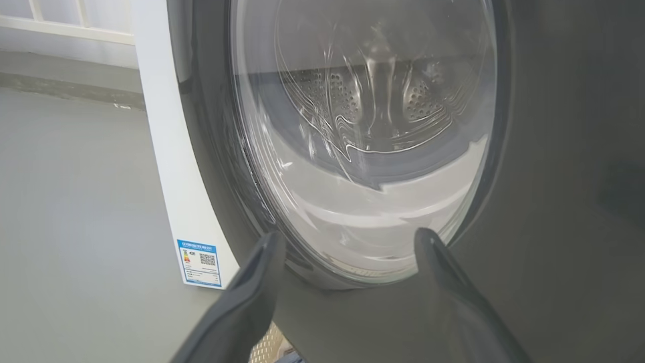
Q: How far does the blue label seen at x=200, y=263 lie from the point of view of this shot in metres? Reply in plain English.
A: The camera depth at the blue label seen at x=200, y=263 is 0.605 metres.
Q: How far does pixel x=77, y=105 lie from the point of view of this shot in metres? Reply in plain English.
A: The camera depth at pixel x=77, y=105 is 1.347 metres.
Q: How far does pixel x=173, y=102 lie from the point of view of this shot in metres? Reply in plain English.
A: The camera depth at pixel x=173, y=102 is 0.455 metres.
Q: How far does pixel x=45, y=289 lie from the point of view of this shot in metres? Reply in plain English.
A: The camera depth at pixel x=45, y=289 is 0.638 metres.
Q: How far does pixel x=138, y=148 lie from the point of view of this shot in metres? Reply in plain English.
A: The camera depth at pixel x=138, y=148 is 1.115 metres.
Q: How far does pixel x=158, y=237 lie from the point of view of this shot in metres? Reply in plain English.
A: The camera depth at pixel x=158, y=237 is 0.777 metres.
